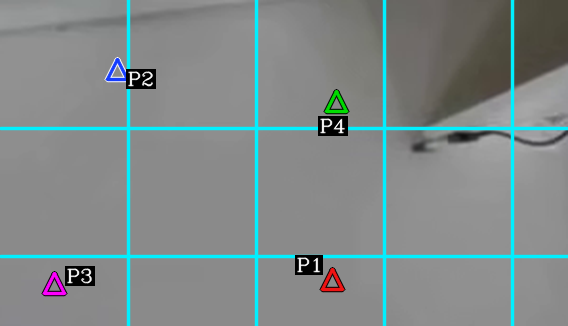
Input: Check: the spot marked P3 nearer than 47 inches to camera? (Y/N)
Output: Y.
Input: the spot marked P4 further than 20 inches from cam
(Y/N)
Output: Y.
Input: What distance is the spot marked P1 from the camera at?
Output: 30.1 inches.
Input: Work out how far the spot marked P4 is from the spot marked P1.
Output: 8.5 inches.
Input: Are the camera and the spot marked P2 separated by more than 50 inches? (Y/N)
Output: N.
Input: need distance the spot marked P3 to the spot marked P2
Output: 9.9 inches.
